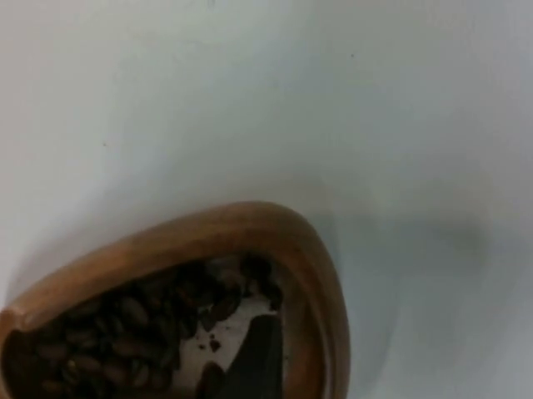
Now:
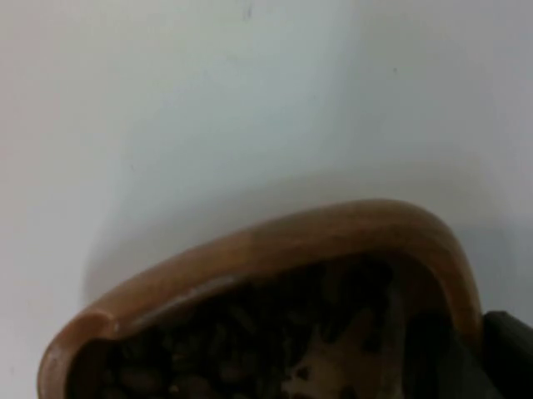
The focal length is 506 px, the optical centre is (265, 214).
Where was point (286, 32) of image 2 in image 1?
[248, 25]
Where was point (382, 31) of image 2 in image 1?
[338, 24]
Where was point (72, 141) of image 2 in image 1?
[47, 132]
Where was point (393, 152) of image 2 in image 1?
[349, 139]
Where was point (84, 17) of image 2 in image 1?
[53, 11]
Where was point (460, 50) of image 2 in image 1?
[410, 42]
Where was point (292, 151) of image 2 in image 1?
[256, 139]
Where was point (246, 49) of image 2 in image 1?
[210, 42]
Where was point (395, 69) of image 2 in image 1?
[350, 61]
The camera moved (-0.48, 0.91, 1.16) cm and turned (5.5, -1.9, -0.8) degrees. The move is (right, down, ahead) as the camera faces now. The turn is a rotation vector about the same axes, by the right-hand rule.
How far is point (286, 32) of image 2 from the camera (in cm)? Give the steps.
In image 1: (248, 25)
Lens distortion: small
With the camera's turn undone = (248, 25) rotated by (-5.5, 1.9, 0.8) degrees = (267, 79)
Disparity in y = 79 − 32 = 47 px
Pixels from centre = 79 − 214 = -135 px
Depth = (focal length × move down − pixels from centre × move ahead) / disparity = (506 × 0.91 − (-135) × 1.16) / 47 = (460.46 − (-156.6)) / 47 = 617.06 / 47 = 13.1 cm
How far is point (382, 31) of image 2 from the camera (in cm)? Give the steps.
In image 1: (338, 24)
Lens distortion: small
With the camera's turn undone = (338, 24) rotated by (-5.5, 1.9, 0.8) degrees = (355, 78)
Disparity in y = 78 − 31 = 47 px
Pixels from centre = 78 − 214 = -136 px
Depth = (focal length × move down − pixels from centre × move ahead) / disparity = (506 × 0.91 − (-136) × 1.16) / 47 = (460.46 − (-157.76)) / 47 = 618.22 / 47 = 13.2 cm
